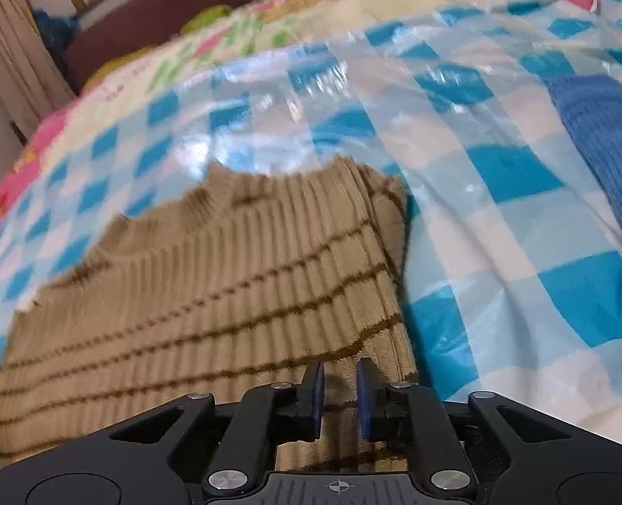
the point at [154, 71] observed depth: 78.1 cm
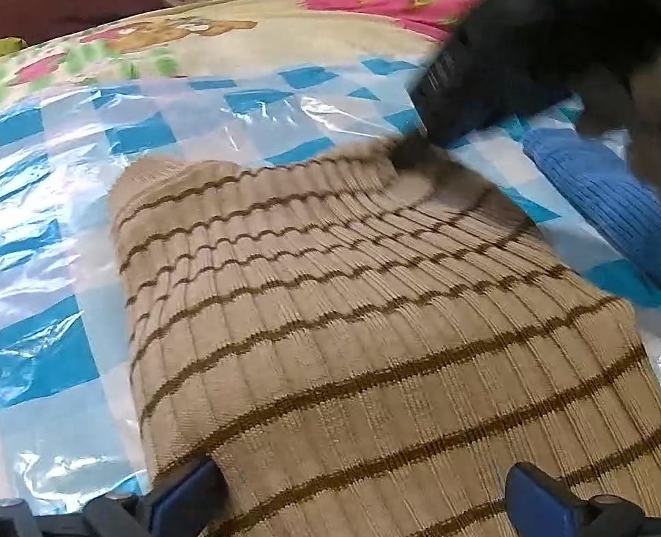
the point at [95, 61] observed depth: 66.6 cm
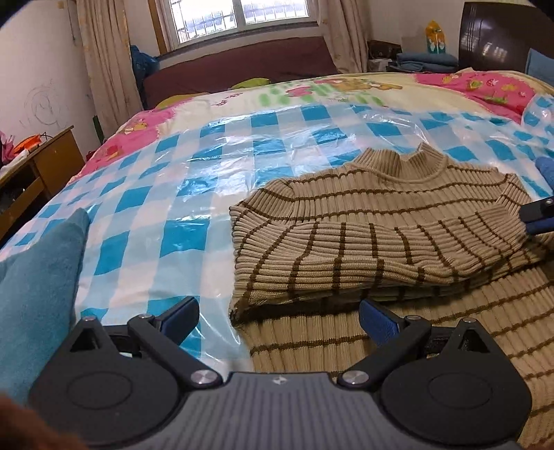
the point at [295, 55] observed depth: 165.7 cm
